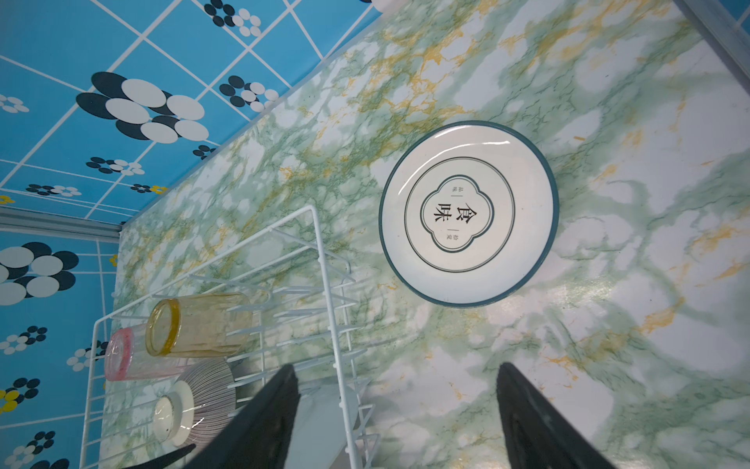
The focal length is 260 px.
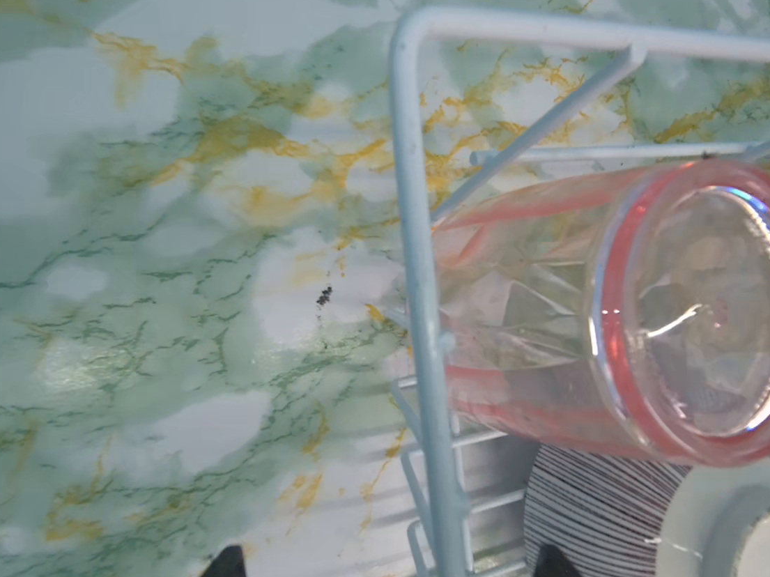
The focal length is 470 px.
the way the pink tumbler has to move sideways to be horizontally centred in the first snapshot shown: right.
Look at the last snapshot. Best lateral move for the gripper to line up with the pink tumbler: right.
